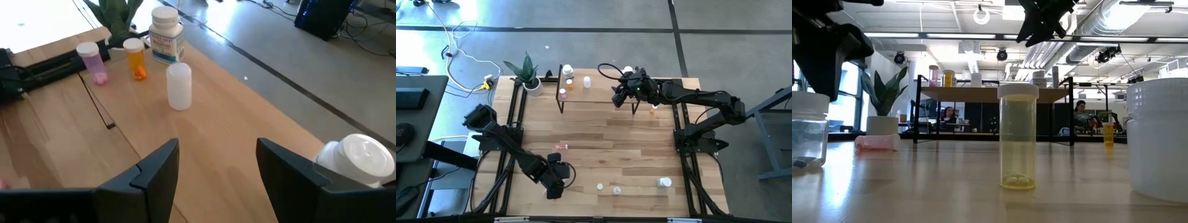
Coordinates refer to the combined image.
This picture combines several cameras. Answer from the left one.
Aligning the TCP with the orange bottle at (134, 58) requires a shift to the left.
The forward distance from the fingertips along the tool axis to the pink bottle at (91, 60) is 18.5 centimeters.
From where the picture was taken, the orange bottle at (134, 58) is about 29.0 centimeters away.
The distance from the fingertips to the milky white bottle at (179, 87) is 15.9 centimeters.
